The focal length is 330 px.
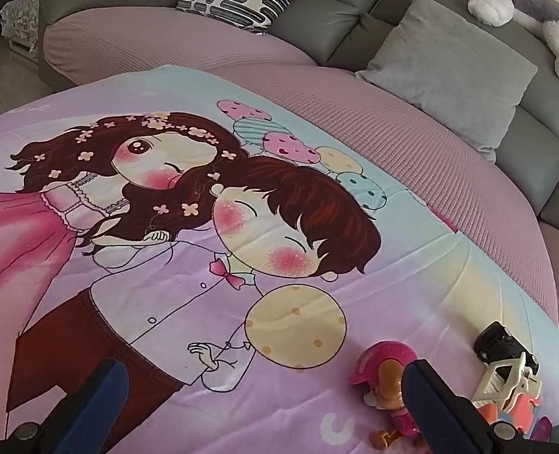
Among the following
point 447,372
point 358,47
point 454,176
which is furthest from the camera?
point 358,47

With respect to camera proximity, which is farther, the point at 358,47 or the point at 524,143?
the point at 358,47

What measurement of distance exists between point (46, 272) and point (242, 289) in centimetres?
12.6

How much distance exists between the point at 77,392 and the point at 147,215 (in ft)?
0.524

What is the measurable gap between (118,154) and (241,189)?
0.111 meters

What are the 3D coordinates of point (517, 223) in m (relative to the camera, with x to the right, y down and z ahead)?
(0.427, -0.022, 0.473)

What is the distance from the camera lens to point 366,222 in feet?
0.946

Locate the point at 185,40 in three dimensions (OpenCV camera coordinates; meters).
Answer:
(-0.208, -0.442, 0.648)

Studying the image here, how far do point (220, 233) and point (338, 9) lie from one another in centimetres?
100.1

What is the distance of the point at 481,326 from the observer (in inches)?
9.69

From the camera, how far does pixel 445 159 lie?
0.511 m

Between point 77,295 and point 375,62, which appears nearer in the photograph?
point 77,295

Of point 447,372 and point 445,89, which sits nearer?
point 447,372

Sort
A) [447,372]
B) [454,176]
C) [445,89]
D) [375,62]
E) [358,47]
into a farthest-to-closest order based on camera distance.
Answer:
1. [358,47]
2. [375,62]
3. [445,89]
4. [454,176]
5. [447,372]

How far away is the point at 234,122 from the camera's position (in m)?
0.339

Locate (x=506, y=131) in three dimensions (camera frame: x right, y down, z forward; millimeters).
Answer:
(585, -268, 670)

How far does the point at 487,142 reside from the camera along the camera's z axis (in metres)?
0.665

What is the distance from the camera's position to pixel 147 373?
0.143 metres

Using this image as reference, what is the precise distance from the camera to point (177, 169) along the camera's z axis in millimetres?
254

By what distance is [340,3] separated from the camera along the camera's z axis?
88.3 cm

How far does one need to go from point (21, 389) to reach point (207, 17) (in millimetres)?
1095

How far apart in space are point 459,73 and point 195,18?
76.3 centimetres

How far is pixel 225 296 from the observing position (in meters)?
0.195
